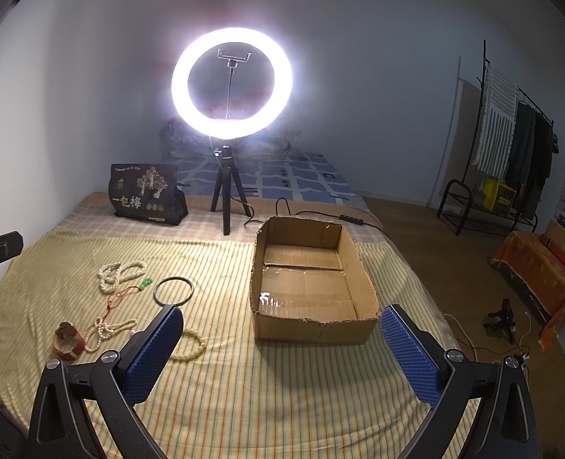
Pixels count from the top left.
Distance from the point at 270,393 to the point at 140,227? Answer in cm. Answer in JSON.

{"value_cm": 49.3}

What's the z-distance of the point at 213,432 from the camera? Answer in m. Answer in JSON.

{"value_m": 0.176}

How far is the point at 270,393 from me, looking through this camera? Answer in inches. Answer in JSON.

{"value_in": 9.1}

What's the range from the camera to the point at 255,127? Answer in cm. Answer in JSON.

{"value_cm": 48.9}

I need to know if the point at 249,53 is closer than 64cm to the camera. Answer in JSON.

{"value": true}

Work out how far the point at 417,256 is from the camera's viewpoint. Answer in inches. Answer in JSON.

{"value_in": 46.9}

